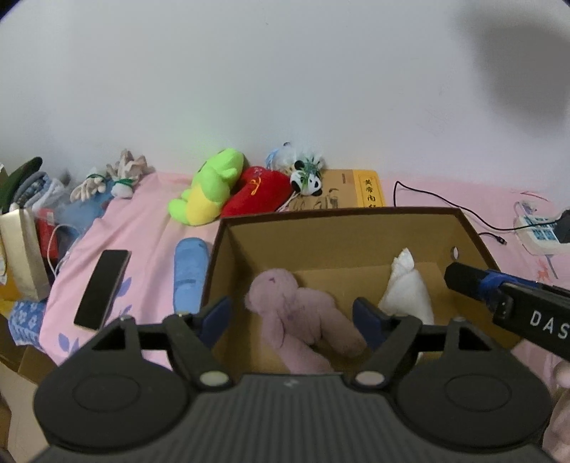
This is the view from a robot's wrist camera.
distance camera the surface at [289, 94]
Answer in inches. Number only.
18.1
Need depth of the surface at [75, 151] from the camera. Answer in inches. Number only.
21.9
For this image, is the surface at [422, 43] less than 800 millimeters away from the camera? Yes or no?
yes
